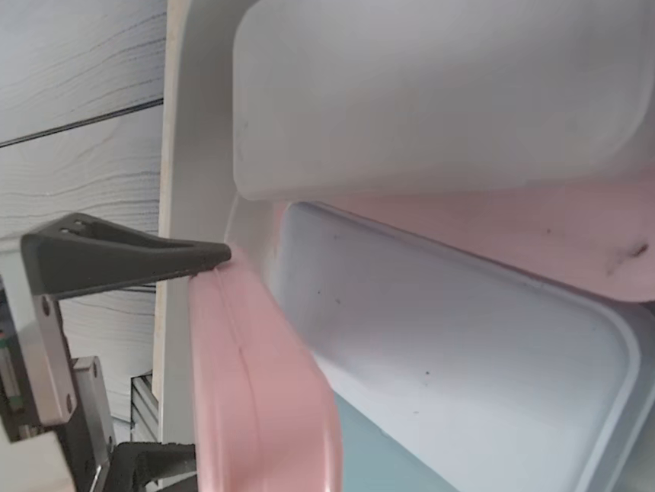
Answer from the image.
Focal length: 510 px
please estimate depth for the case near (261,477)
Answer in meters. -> 0.106 meters
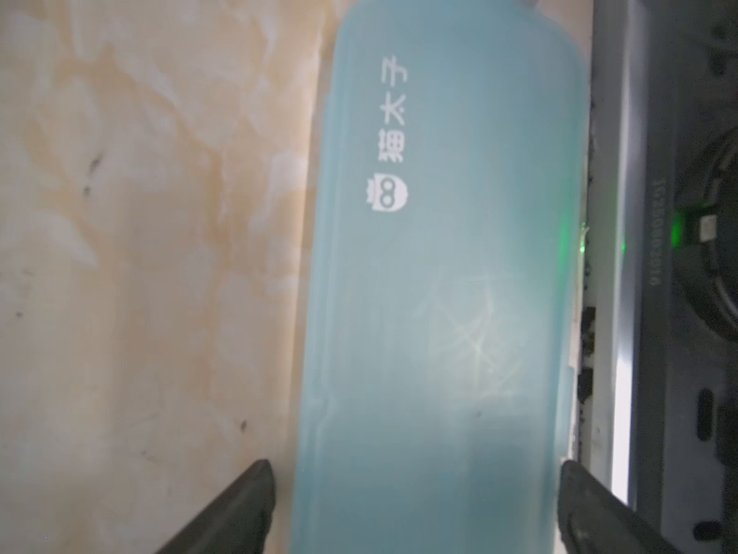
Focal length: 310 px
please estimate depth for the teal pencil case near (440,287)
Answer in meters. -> 0.094 meters
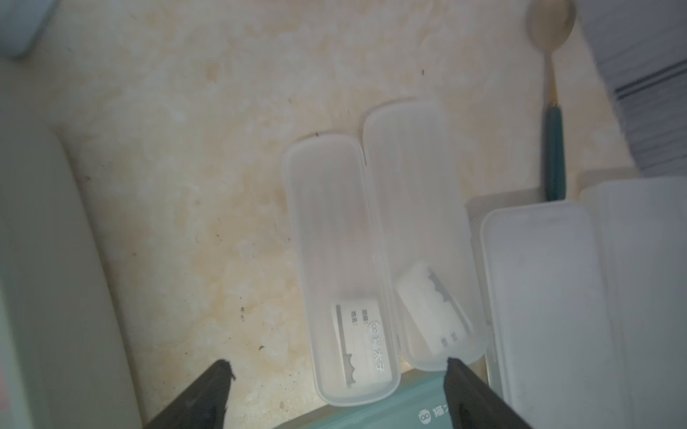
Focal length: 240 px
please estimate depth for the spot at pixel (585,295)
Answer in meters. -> 0.199 meters
